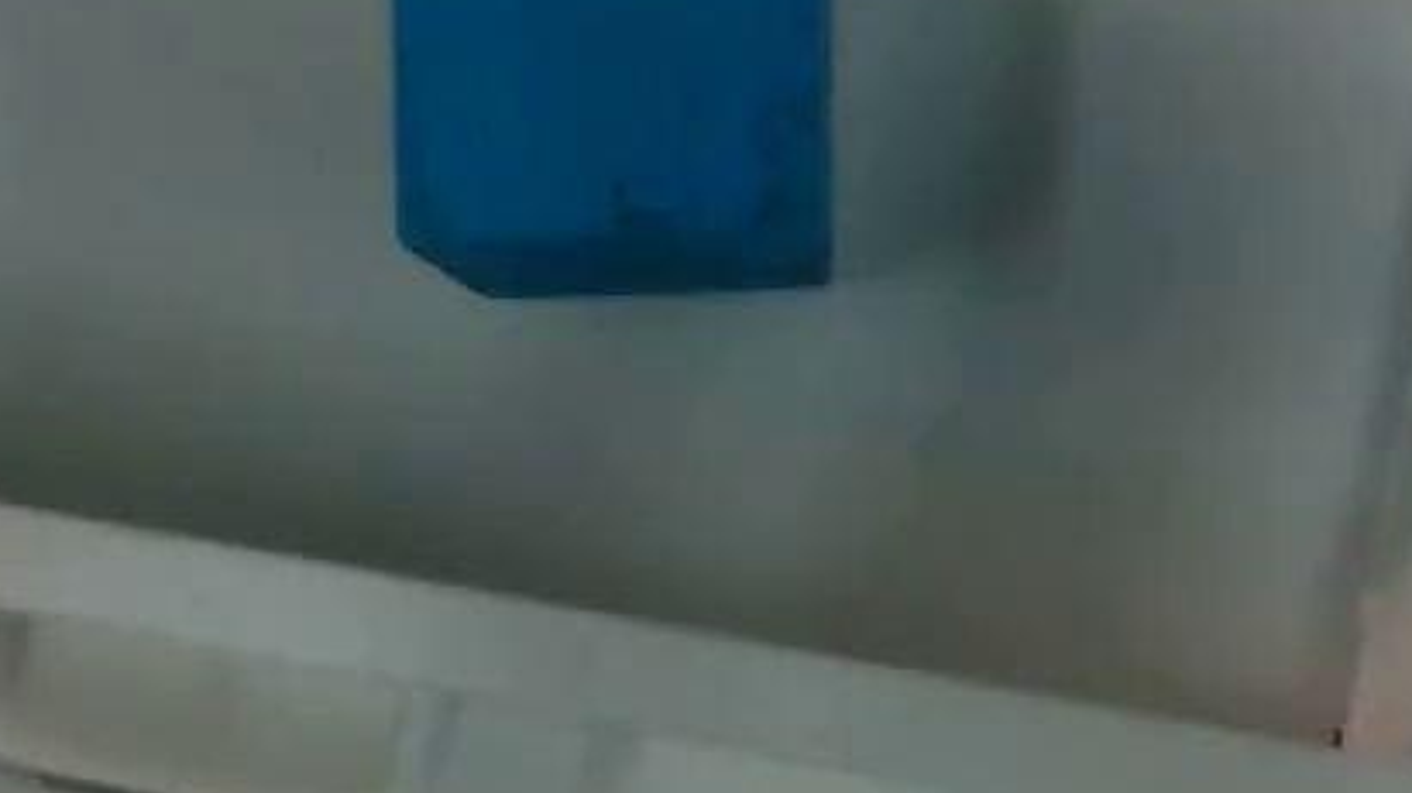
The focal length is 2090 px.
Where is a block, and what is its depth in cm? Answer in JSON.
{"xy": [613, 36], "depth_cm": 24.0}
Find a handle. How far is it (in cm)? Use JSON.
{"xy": [176, 774], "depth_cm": 29.6}
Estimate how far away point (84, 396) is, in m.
0.301
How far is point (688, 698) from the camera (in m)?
0.234
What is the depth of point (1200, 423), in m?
0.289
